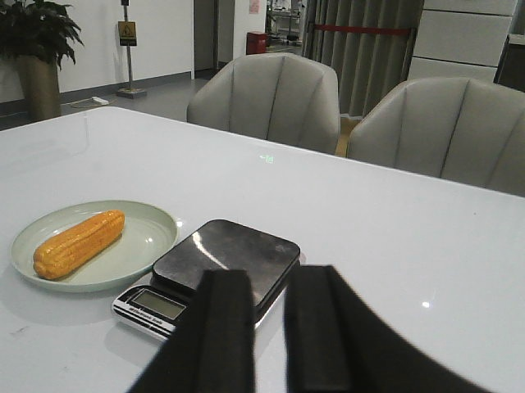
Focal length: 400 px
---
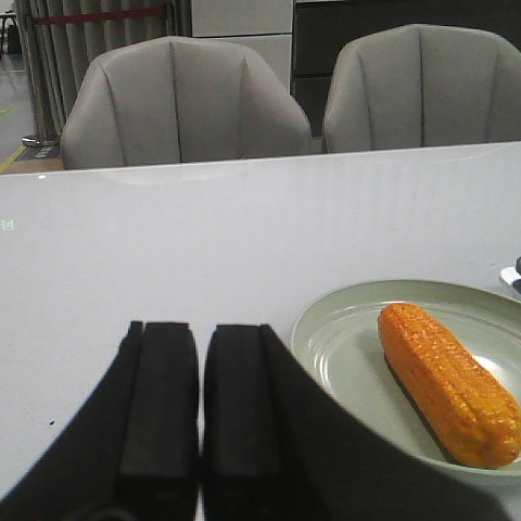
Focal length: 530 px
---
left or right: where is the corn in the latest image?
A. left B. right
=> B
